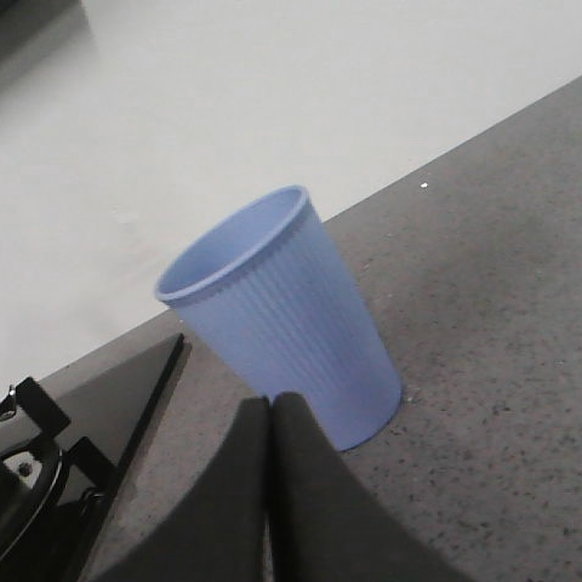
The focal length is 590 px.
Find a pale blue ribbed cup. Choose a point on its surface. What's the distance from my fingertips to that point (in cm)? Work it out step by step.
Where the fingertips would meet: pixel (280, 439), depth ≈ 11.7 cm
Pale blue ribbed cup: pixel (263, 285), depth ≈ 22.9 cm
Forward = object depth − fingertip depth = 22.9 − 11.7 = 11.2 cm
Right of the fingertips ≈ -0.6 cm
Down from the fingertips ≈ -2.9 cm
Straight-line distance = √(forward² + right² + down²) = √(11.2² + (-0.6)² + (-2.9)²) = 11.6 cm
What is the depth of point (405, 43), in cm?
51.2
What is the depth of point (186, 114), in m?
0.555
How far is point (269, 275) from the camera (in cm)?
22.7
